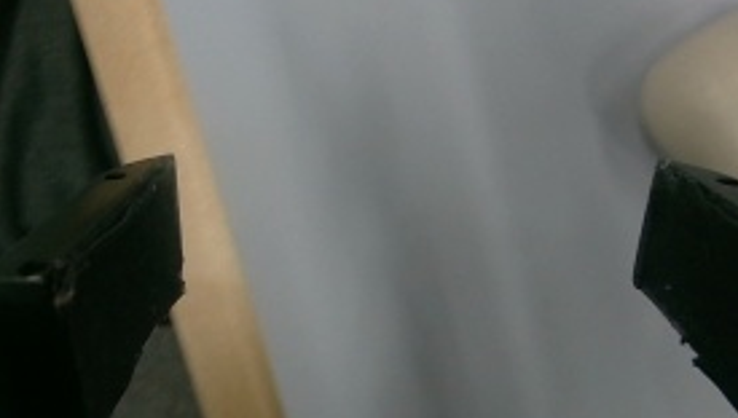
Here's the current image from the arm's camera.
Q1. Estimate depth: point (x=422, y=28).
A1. 0.171 metres.

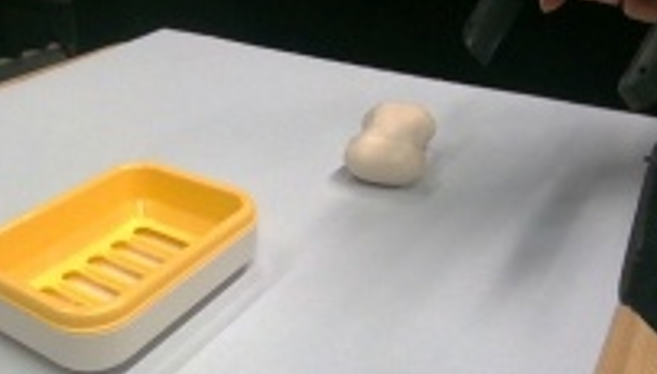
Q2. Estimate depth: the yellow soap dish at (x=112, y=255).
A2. 0.357 metres.

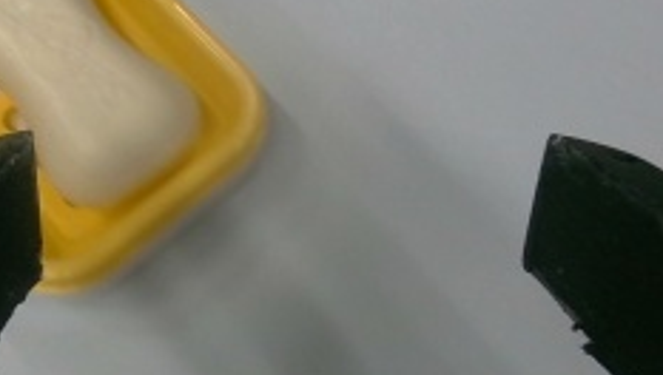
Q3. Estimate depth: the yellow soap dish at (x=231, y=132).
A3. 0.184 metres.

